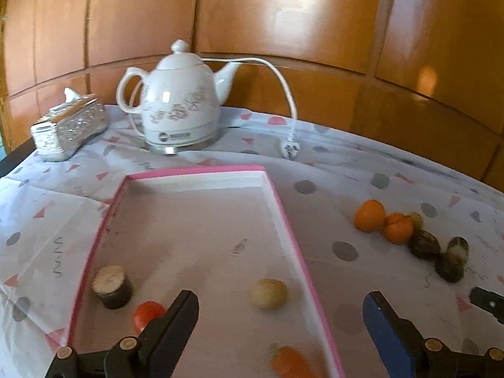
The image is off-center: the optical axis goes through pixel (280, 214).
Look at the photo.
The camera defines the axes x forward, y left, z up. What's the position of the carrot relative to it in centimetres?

(13.8, -1.4, -9.9)

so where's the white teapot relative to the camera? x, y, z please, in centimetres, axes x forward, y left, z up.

(33.1, 15.7, 18.2)

